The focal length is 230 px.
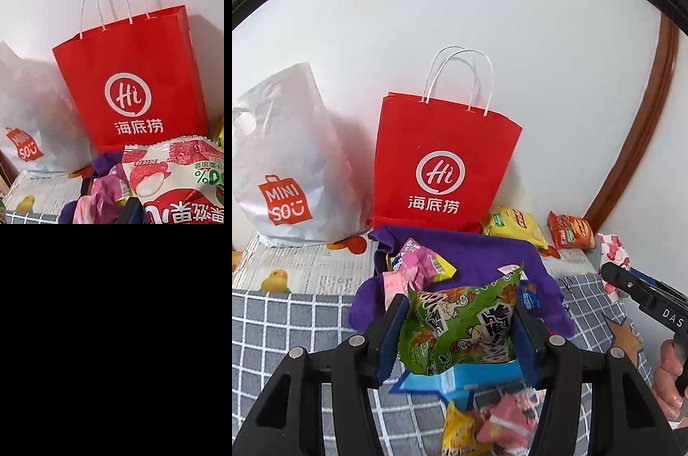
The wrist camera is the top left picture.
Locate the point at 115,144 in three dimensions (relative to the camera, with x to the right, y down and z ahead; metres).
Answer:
(0.006, 0.064, 0.464)

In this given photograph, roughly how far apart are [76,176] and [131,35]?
1.070 ft

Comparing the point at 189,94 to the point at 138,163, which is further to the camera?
the point at 189,94

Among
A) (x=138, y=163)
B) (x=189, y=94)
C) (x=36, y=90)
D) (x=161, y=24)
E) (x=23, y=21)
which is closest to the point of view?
(x=138, y=163)

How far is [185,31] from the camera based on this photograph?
0.320 meters

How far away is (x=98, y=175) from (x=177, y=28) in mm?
288

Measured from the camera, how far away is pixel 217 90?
42.8 centimetres

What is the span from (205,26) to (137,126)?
22.0cm

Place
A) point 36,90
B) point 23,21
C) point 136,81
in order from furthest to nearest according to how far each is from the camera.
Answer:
point 23,21 > point 36,90 > point 136,81

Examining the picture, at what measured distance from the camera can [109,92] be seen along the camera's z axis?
0.402 meters

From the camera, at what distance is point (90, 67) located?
38.7cm

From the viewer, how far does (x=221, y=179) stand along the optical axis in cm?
9.6

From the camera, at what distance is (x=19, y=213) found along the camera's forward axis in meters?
0.442

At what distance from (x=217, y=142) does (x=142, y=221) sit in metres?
0.326

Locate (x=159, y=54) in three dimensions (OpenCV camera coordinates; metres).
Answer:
(0.064, -0.084, 0.326)

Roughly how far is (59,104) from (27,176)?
22.8cm

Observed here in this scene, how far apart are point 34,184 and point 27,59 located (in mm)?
300

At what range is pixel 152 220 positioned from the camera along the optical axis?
0.095 metres

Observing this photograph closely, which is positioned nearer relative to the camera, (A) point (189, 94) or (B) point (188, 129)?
(A) point (189, 94)

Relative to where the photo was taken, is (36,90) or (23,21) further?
(23,21)

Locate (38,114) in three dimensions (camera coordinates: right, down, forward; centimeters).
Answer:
(-14.9, 0.1, 45.1)

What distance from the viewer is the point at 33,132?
46.2 centimetres

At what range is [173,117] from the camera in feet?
1.226
